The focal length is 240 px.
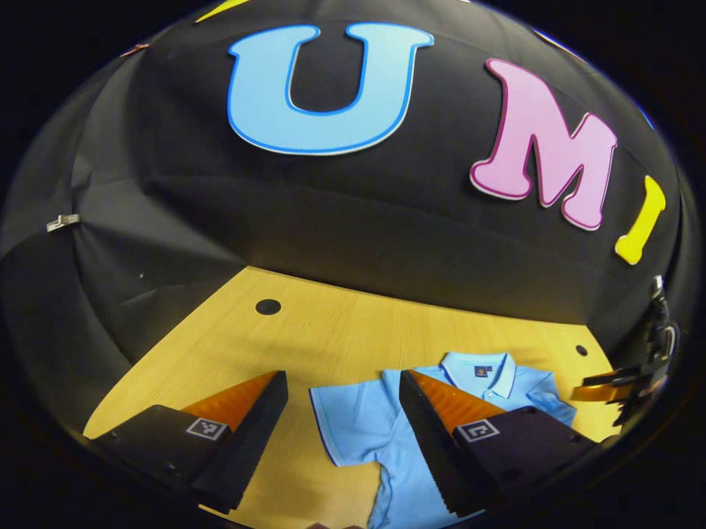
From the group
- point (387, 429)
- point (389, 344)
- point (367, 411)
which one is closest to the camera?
point (387, 429)

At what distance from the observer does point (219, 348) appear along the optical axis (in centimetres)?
32.7

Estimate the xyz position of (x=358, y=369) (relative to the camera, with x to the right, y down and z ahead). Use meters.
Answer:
(0.010, 0.192, 0.347)

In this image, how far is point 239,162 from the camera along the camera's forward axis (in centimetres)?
33.7

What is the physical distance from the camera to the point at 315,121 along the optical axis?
279 mm

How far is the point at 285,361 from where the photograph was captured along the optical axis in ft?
1.115

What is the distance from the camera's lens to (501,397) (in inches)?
10.97

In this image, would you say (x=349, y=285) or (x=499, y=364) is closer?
(x=499, y=364)

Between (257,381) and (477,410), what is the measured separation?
126 millimetres

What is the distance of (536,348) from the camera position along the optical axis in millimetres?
405

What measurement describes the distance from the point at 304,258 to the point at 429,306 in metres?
0.315

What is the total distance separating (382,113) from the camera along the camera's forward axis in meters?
0.262

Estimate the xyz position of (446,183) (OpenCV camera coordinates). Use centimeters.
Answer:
(14.2, -14.0, 31.7)

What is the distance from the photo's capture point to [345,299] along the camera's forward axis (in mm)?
519

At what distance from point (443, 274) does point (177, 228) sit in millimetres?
605

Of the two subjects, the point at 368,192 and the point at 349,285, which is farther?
the point at 349,285

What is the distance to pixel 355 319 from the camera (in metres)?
0.462

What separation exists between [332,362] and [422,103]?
471 millimetres

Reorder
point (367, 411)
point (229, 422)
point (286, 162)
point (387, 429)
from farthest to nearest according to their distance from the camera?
point (286, 162), point (367, 411), point (387, 429), point (229, 422)

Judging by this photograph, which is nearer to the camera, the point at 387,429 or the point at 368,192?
the point at 387,429

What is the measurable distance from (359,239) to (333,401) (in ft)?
1.014

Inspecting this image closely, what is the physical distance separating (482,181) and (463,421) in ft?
1.142

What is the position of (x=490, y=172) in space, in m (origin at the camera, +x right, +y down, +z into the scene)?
(0.207, -0.159, 0.286)
